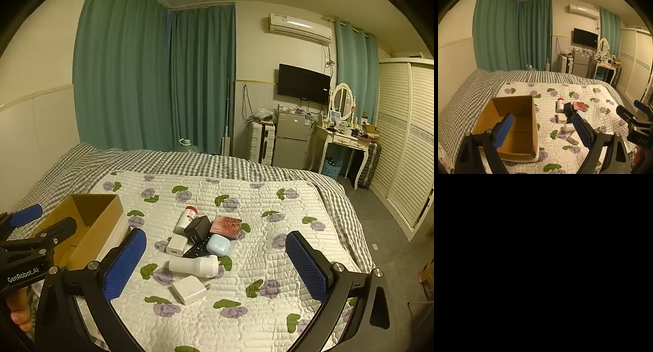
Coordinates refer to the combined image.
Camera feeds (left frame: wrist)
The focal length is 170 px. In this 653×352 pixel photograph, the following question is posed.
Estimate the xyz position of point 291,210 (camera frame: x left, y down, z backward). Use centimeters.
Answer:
(-20.7, 8.0, -42.6)

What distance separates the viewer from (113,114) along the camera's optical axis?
3.817 feet

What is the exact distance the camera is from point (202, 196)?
0.493 m

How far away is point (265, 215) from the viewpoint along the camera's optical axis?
431mm

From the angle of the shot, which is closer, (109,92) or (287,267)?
(287,267)

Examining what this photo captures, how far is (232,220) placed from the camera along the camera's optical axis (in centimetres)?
41.8

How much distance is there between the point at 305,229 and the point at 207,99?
6.985ft

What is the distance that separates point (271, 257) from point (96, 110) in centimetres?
144.2

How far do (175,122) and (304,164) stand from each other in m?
1.870

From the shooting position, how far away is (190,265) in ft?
0.950

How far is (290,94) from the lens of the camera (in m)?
1.752

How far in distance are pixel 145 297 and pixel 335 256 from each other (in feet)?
1.290

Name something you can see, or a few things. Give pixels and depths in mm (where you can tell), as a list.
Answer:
- pink box [226, 226]: 401 mm
- louvred wardrobe [401, 135]
- white floral quilt [266, 216]: 424 mm
- black remote [195, 250]: 351 mm
- red cap [192, 208]: 438 mm
- pale blue earbud case [218, 245]: 343 mm

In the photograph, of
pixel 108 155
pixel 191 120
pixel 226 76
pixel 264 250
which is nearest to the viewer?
pixel 264 250

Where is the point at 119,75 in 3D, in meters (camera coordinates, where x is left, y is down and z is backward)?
(0.857, -0.943, -1.070)

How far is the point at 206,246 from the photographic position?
34.6 cm

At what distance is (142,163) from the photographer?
0.638 meters

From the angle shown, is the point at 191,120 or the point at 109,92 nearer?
the point at 109,92
